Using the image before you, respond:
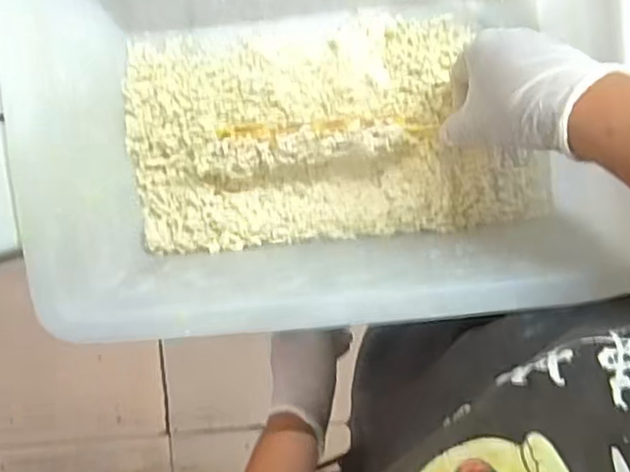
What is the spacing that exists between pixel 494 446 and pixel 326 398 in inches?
14.08

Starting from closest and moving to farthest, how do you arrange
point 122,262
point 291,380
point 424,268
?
point 424,268, point 122,262, point 291,380

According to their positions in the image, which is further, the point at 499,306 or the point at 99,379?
the point at 99,379

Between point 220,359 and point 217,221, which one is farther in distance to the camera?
point 220,359

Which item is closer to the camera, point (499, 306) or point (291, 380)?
point (499, 306)

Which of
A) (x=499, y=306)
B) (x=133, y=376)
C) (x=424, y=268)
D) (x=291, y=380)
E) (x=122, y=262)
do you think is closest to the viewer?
(x=499, y=306)

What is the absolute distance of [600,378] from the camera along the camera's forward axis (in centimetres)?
29.8

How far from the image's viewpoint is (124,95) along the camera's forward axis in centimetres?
53.4

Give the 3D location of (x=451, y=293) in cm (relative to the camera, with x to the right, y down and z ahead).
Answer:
(9.5, 3.7, 43.1)

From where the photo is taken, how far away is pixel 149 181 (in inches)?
21.65

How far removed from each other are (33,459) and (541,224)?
6.073 ft

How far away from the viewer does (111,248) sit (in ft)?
1.699

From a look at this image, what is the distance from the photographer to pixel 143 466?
1815 millimetres

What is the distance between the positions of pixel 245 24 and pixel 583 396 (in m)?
0.395

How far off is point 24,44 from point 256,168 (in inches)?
7.51

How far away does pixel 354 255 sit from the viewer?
503 mm

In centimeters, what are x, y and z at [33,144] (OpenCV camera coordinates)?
(-19.3, -6.5, 43.9)

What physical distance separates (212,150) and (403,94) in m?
0.167

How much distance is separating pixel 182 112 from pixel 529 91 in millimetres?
295

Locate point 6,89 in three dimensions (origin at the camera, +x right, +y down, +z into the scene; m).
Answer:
(-0.208, -0.102, 0.430)

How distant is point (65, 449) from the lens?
1.918 meters

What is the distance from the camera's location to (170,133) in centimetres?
53.5

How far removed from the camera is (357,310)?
0.431m
